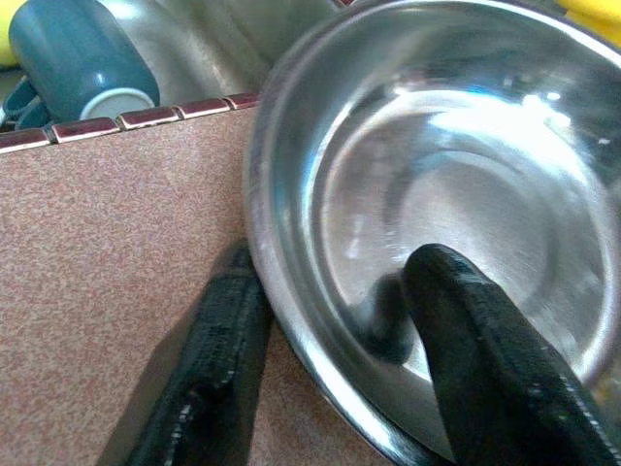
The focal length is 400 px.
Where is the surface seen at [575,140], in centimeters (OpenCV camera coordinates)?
(10.2, -3.5, 14.9)

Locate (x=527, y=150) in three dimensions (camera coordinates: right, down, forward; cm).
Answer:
(8.4, -3.1, 15.1)

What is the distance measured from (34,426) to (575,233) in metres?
0.170

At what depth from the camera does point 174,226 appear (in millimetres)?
112

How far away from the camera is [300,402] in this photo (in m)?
0.094

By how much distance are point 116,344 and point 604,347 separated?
0.146 metres

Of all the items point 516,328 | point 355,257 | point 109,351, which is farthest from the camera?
point 355,257

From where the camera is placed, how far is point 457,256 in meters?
0.094

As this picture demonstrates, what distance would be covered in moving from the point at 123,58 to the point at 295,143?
24.4cm

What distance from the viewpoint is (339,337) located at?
9.9cm

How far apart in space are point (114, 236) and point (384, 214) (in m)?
0.080

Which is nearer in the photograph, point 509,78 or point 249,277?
point 249,277

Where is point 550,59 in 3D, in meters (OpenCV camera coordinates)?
(0.088, -0.063, 0.143)

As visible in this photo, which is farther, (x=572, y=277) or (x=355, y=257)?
(x=572, y=277)

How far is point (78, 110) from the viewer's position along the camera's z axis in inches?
10.67

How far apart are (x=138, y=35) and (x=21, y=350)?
15.73 inches

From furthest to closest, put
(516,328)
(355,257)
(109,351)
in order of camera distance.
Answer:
(355,257) → (109,351) → (516,328)

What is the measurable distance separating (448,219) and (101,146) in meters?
0.115

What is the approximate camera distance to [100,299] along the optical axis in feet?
0.313

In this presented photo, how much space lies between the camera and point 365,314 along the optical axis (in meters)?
0.108

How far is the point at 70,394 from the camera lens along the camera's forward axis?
0.083 meters

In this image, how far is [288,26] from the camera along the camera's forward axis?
292 mm

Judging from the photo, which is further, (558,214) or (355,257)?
(558,214)
